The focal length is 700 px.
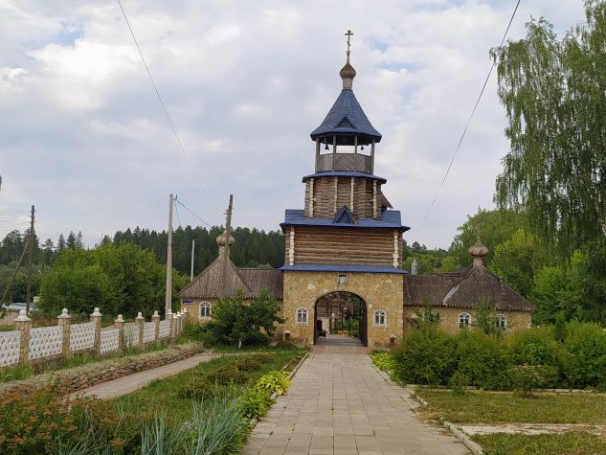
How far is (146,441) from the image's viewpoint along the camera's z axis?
20.0 feet

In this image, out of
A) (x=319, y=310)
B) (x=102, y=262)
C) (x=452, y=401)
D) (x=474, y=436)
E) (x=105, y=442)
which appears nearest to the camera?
(x=105, y=442)

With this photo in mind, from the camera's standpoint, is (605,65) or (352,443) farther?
(605,65)

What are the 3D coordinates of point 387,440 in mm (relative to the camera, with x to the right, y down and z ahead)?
(1007, 2549, 8498)

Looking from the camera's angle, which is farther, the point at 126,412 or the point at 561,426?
the point at 561,426

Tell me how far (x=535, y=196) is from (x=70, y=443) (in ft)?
68.8

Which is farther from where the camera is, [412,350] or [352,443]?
[412,350]

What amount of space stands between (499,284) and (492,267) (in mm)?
25589

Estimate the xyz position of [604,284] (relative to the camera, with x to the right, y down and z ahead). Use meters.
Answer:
(10.07, 1.88, 23.62)

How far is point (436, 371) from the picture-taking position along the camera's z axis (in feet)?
51.1

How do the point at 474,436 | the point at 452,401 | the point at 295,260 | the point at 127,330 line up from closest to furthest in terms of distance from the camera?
the point at 474,436
the point at 452,401
the point at 127,330
the point at 295,260

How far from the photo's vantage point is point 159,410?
753 cm

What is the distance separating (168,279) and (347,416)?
19.8 metres

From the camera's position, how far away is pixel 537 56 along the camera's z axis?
82.7 feet

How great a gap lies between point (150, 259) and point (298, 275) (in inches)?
985

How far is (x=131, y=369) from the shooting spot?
17.7 meters

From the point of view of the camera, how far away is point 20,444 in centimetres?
570

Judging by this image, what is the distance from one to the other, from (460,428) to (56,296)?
39167mm

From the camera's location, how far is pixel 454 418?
10449mm

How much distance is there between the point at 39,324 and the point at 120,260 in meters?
24.4

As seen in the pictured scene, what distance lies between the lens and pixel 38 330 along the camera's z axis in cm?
1418

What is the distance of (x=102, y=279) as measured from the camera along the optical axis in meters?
45.5

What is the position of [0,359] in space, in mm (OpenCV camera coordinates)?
(-5439, 2371, 12503)
